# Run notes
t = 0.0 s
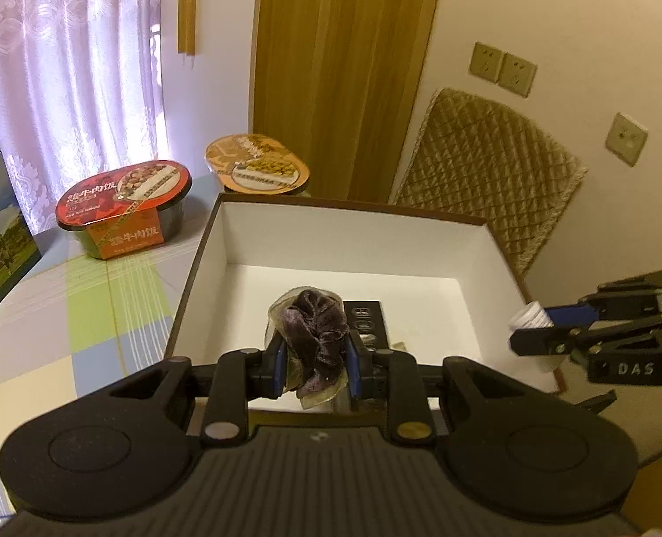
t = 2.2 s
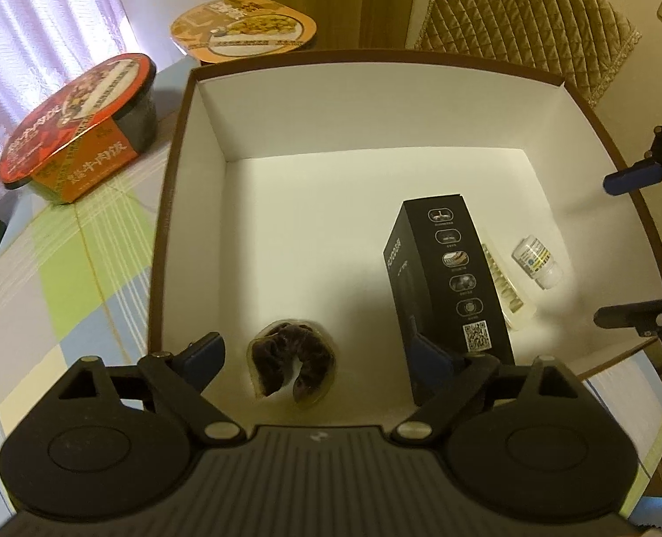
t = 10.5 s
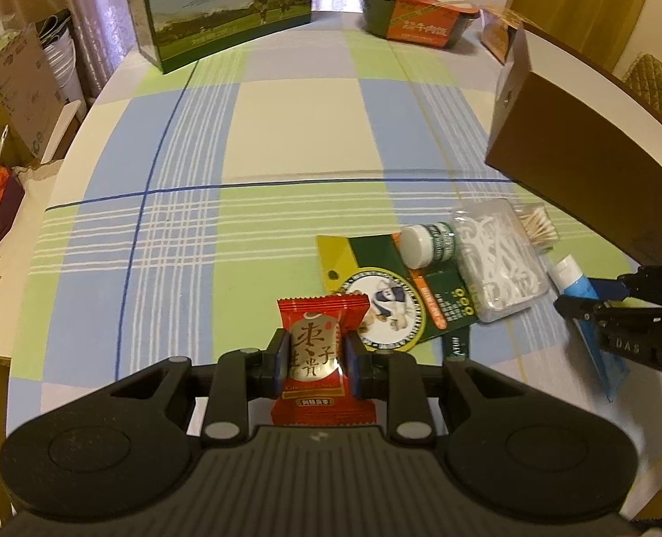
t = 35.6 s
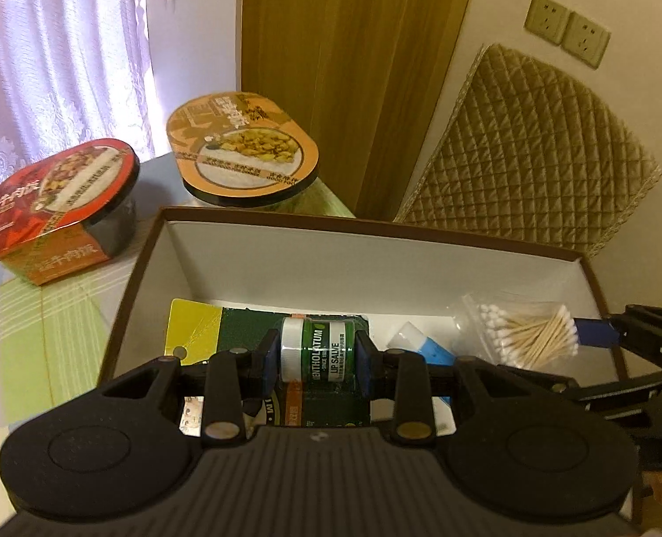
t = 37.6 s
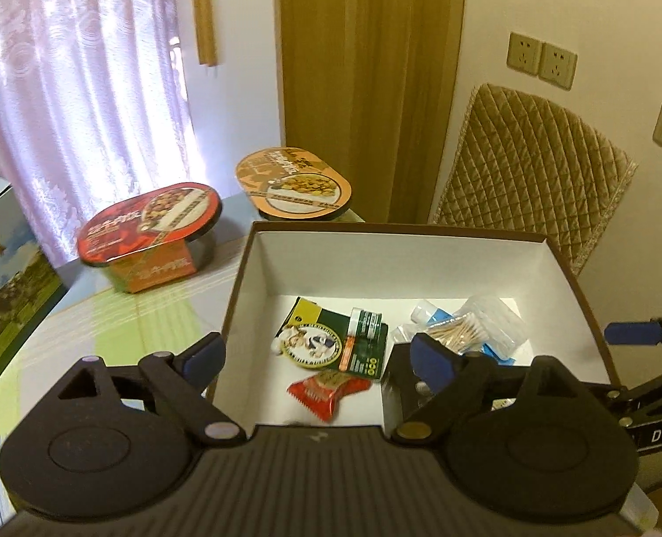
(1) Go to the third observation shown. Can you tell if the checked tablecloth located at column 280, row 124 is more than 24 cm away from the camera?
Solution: Yep
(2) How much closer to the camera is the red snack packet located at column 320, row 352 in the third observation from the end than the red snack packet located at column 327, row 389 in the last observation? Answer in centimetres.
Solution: 15.1 cm
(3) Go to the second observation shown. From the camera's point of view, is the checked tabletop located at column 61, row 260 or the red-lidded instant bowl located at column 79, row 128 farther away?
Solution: The checked tabletop
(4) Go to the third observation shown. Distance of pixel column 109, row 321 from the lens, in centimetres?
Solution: About 20.2 cm
